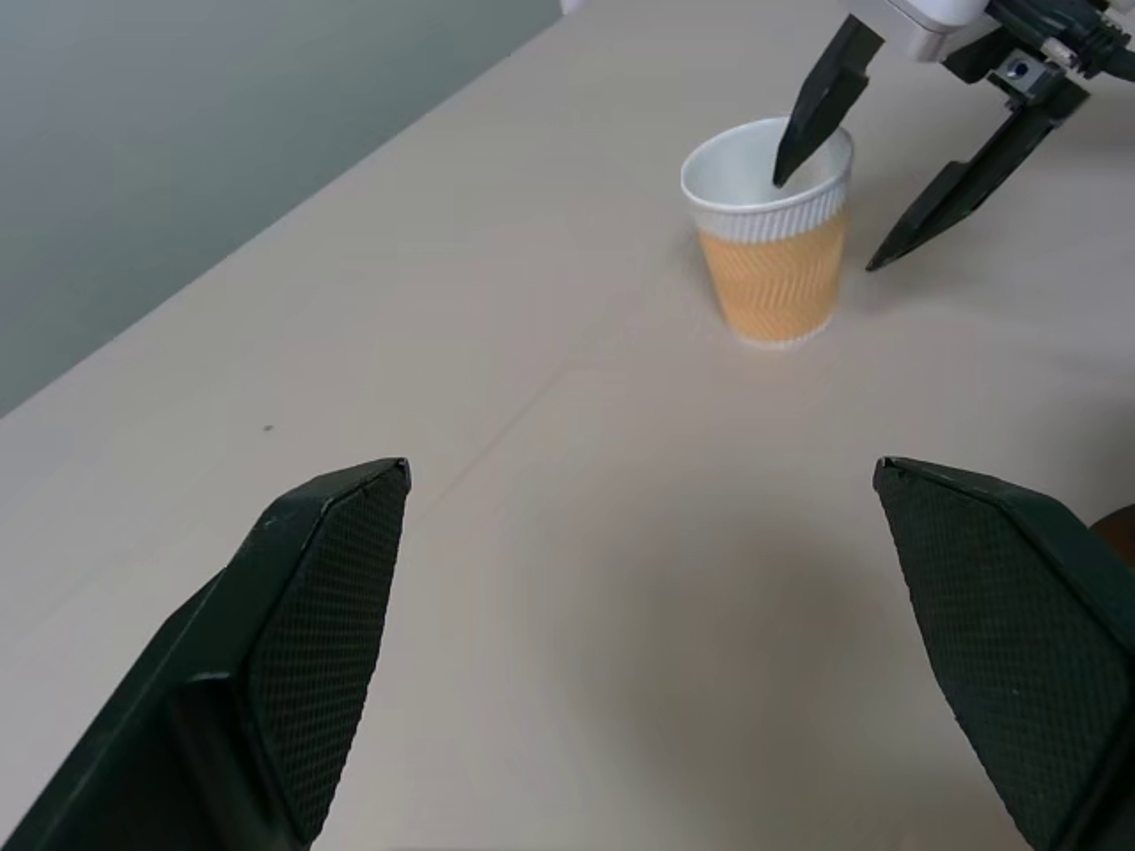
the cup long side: 10.0 cm
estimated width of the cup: 6.5 cm
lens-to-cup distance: 29.2 cm
